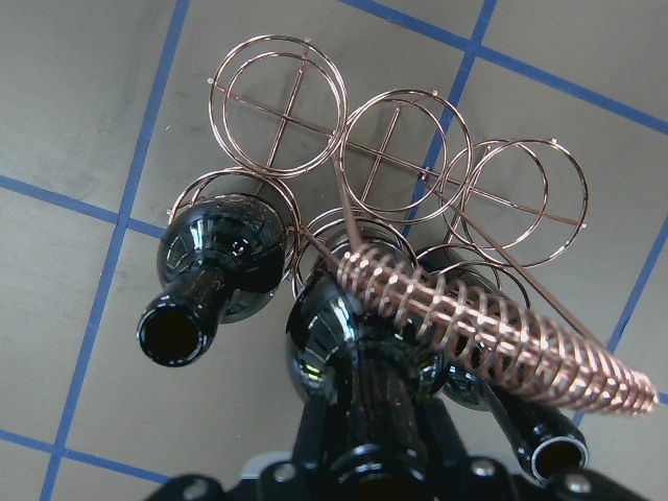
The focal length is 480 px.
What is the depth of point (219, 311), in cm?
19.6
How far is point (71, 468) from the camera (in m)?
0.468
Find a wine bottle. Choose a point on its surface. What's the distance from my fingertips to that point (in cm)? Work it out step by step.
Where the fingertips would meet: pixel (372, 428), depth ≈ 16.0 cm
Wine bottle: pixel (221, 251), depth ≈ 24.5 cm
Forward = object depth - fingertip depth = 24.5 - 16.0 = 8.5 cm
Right of the fingertips ≈ -7.1 cm
Down from the fingertips ≈ -5.8 cm
Total distance = sqrt(forward^2 + right^2 + down^2) = sqrt(8.5^2 + (-7.1)^2 + (-5.8)^2) = 12.5 cm
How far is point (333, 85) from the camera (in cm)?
40.4
